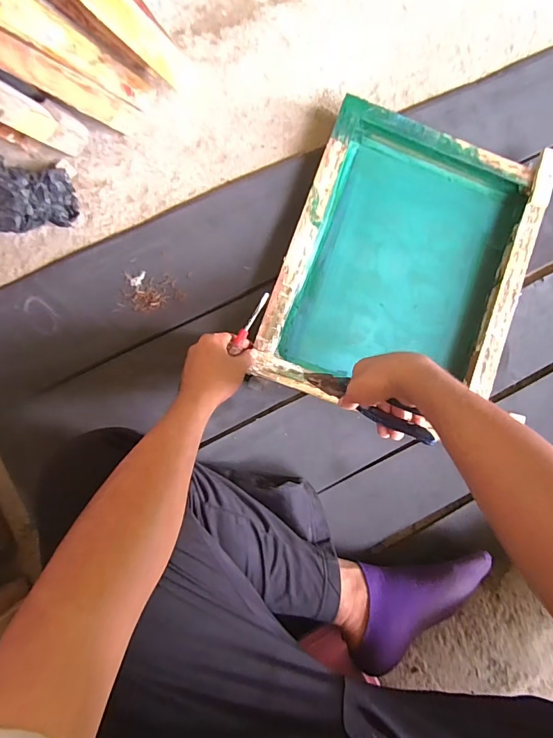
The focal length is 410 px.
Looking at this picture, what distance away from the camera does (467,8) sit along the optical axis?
703 mm

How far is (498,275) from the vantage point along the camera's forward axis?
2.066ft

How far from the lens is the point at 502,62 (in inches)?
27.58

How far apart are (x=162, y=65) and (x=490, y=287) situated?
0.56 meters

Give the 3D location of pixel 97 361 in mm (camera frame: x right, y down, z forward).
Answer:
(-259, -11, 604)

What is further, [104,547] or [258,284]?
[258,284]

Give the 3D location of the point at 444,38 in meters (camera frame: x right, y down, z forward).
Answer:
(0.291, -0.570, 0.697)

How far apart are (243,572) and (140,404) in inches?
11.16

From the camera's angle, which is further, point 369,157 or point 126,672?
point 369,157

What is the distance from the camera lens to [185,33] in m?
0.68

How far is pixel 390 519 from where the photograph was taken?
2.013ft

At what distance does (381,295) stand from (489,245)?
194 mm

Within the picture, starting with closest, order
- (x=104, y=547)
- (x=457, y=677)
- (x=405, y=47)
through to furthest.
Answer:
(x=104, y=547) < (x=457, y=677) < (x=405, y=47)

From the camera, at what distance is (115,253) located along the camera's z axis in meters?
0.63

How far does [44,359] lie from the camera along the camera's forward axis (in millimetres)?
597

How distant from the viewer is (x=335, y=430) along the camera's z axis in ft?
2.00

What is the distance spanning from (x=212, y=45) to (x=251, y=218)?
1.031ft

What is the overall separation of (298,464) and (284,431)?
54mm

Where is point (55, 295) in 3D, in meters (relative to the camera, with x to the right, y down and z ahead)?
(-0.324, -0.108, 0.616)

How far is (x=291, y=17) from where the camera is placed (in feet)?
2.26

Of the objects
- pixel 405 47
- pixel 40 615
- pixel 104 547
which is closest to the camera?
pixel 40 615

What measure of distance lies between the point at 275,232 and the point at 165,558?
464 millimetres
